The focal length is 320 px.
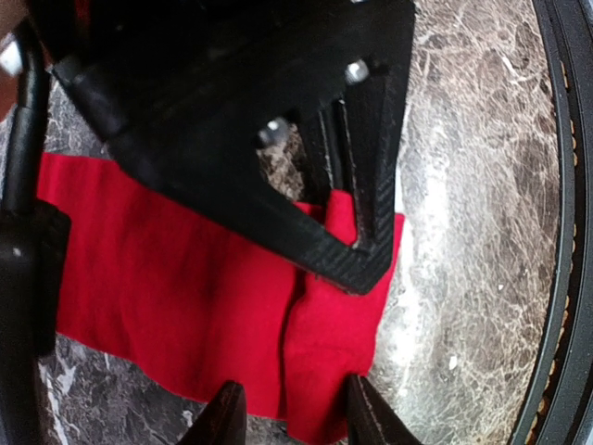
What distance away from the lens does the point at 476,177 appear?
0.108 metres

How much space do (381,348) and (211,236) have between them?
0.071 metres

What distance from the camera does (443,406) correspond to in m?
0.099

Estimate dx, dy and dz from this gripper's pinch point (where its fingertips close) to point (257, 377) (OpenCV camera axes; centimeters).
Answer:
(-1.3, -0.1, 0.5)

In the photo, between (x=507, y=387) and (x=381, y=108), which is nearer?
(x=381, y=108)

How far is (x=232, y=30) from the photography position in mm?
36

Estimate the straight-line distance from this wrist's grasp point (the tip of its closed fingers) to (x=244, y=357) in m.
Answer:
0.020

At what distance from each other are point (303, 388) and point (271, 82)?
0.086m

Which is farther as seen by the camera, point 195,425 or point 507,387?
point 507,387

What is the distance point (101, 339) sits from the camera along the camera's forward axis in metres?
0.110

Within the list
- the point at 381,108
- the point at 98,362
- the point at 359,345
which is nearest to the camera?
the point at 381,108

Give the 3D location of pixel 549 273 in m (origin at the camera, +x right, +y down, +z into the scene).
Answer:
(0.108, 0.020, 0.100)

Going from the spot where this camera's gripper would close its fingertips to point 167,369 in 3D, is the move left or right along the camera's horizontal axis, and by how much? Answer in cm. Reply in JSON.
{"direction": "left", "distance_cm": 4.6}

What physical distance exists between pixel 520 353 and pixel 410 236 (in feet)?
0.229

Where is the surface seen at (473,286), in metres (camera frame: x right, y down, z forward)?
(0.068, 0.023, 0.103)

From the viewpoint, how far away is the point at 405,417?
10.0cm

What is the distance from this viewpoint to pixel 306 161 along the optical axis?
11.4 centimetres

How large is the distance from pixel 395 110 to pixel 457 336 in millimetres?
85

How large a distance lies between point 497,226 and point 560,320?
2.12 inches

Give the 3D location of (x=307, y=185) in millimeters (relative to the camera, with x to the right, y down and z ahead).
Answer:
(6, -14, 113)

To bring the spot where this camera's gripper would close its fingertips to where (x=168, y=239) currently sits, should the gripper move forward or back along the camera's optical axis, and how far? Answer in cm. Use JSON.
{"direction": "forward", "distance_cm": 1.8}

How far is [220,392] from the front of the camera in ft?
0.253

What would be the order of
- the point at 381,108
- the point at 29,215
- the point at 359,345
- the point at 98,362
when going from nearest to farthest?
the point at 29,215, the point at 381,108, the point at 359,345, the point at 98,362

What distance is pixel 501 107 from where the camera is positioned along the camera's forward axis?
110mm

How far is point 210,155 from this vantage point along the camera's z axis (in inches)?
1.60

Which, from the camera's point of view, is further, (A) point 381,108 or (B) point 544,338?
(B) point 544,338

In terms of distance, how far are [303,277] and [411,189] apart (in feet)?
0.166
